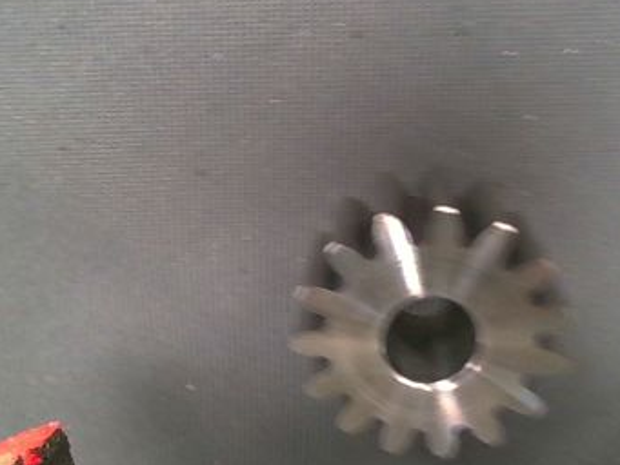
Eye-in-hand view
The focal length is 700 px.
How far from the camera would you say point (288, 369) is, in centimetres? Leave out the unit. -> 13.4
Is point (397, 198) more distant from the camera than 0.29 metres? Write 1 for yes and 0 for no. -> 0
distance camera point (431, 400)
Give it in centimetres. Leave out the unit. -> 11.0
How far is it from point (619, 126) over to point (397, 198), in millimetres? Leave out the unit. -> 38
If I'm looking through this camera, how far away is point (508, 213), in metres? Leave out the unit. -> 0.120
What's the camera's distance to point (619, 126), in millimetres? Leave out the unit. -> 113
